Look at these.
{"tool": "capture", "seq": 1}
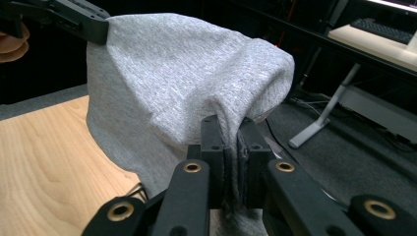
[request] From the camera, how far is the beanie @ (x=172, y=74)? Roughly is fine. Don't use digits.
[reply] seventeen centimetres
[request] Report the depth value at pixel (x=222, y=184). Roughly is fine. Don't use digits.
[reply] eight centimetres
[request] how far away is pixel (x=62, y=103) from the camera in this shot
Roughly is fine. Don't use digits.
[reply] fifty-two centimetres
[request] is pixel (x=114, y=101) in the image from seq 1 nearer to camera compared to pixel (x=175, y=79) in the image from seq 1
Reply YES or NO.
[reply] NO
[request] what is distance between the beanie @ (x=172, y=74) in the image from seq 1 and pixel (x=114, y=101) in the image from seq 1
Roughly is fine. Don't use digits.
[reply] seven centimetres
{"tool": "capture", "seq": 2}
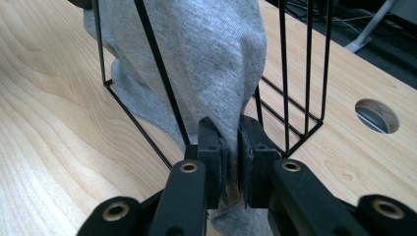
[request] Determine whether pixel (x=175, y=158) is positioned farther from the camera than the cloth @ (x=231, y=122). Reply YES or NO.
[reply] YES
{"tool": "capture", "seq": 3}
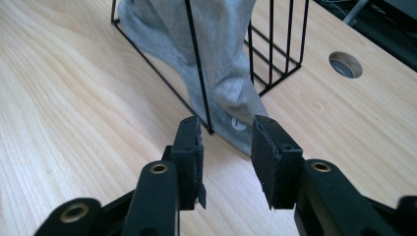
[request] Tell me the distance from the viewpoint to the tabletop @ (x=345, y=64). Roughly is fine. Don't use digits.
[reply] thirty-two centimetres
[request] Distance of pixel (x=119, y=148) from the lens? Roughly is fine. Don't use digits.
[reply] nineteen centimetres
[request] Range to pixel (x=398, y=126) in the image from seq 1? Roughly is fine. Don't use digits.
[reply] one hundred twenty-eight centimetres
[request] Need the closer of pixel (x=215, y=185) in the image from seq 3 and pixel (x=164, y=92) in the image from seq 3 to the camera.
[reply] pixel (x=215, y=185) in the image from seq 3
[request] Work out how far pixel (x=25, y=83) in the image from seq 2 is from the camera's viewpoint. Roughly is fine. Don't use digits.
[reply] twenty-three centimetres
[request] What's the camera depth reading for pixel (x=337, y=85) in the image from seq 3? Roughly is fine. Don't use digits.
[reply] twenty-eight centimetres
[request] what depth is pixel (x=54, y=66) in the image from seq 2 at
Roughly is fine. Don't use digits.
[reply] twenty-five centimetres
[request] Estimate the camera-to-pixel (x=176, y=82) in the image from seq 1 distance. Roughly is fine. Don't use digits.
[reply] seventeen centimetres
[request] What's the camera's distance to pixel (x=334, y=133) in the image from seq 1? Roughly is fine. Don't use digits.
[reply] one hundred sixty centimetres
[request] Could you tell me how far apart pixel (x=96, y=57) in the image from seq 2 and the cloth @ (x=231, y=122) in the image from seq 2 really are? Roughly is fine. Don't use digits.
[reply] twenty-four centimetres
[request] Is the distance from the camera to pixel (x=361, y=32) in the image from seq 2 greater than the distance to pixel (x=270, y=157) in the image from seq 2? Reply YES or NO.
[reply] YES
